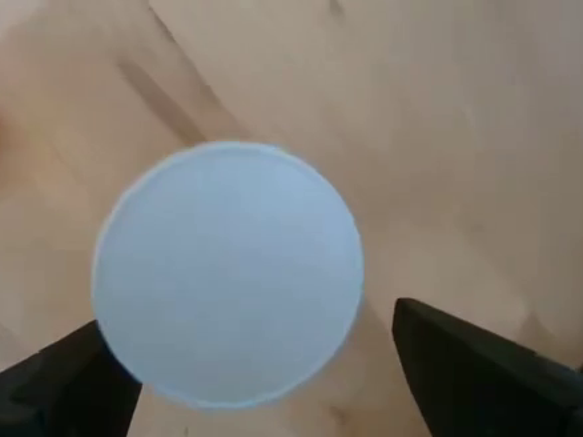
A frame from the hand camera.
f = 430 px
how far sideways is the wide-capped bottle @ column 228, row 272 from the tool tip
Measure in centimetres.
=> left by 1.2
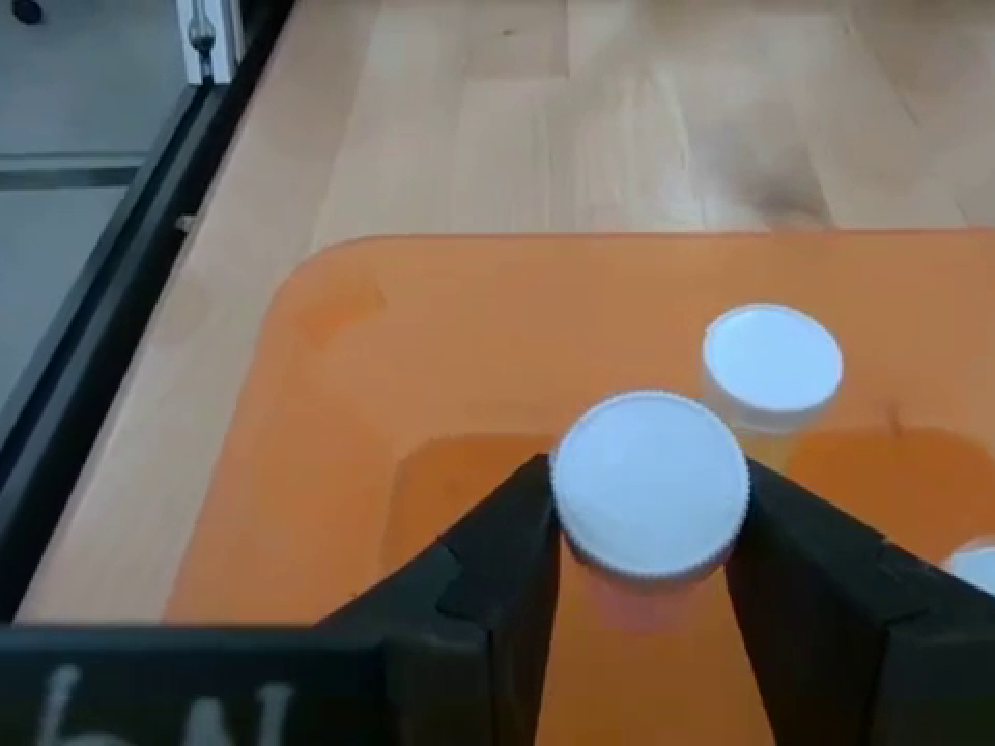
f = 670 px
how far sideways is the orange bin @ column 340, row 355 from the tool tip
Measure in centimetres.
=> left by 6.7
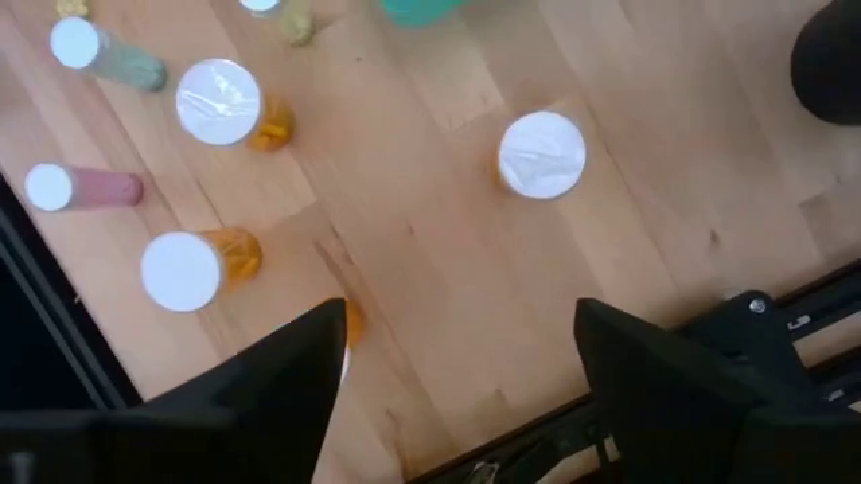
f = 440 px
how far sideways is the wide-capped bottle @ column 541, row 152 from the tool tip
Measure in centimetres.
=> right by 4.7
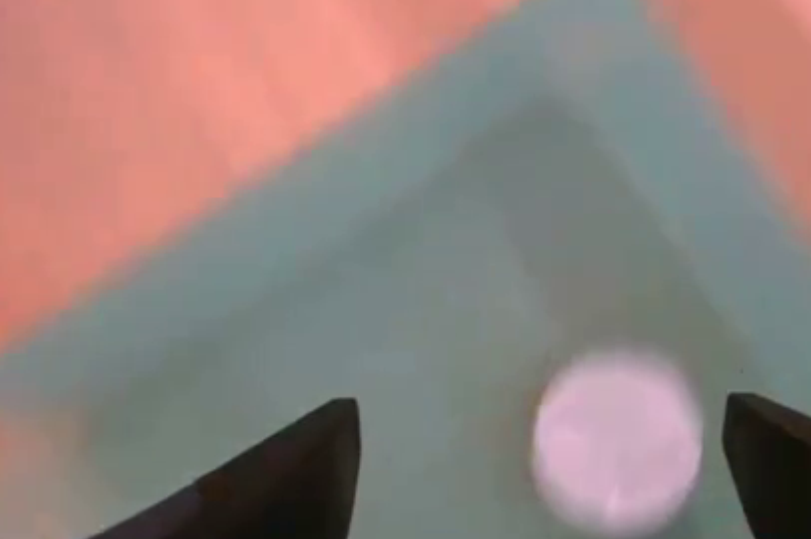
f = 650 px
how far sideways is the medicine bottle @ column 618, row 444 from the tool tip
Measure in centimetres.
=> right by 2.5
